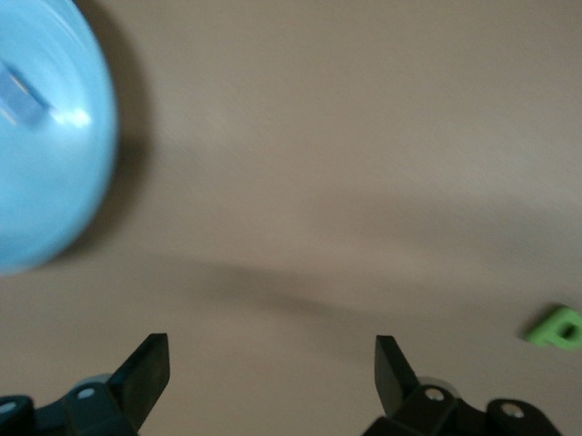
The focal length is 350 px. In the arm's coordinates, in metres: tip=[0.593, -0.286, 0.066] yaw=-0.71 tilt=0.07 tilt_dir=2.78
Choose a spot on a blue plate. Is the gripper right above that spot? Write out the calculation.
Blue plate: pixel (57, 99)
Where the gripper would land: (286, 301)
Gap right in the image ≈ -0.141 m
Gap up in the image ≈ 0.135 m
Image right, in the arm's axes = (cos(yaw), sin(yaw)) = (cos(-0.71), sin(-0.71)) = (0.758, -0.652)
Image up, in the arm's axes = (-sin(yaw), cos(yaw)) = (0.652, 0.758)
Move = gap right × image right + gap up × image up = -0.141 × (0.758, -0.652) + 0.135 × (0.652, 0.758) = (-0.019, 0.194) m
Goal = tip + move = (0.593, -0.286) + (-0.019, 0.194) = (0.574, -0.092) m
Length of the move = √((-0.019)² + 0.194²) = 0.195 m
Lined up (within 0.02 m)? 0.195 ≥ 0.02, so no
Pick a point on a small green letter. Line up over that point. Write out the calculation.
Small green letter: pixel (560, 331)
Where the gripper would land: (286, 301)
Gap right in the image ≈ 0.177 m
Gap up in the image ≈ -0.018 m
Image right, in the arm's axes = (cos(yaw), sin(yaw)) = (cos(-0.71), sin(-0.71)) = (0.758, -0.652)
Image up, in the arm's axes = (-sin(yaw), cos(yaw)) = (0.652, 0.758)
Move = gap right × image right + gap up × image up = 0.177 × (0.758, -0.652) + (-0.018) × (0.652, 0.758) = (0.122, -0.129) m
Goal = tip + move = (0.593, -0.286) + (0.122, -0.129) = (0.715, -0.415) m
Length of the move = √(0.122² + (-0.129)²) = 0.178 m
Lined up before moving (within 0.02 m)? 0.178 ≥ 0.02, so no
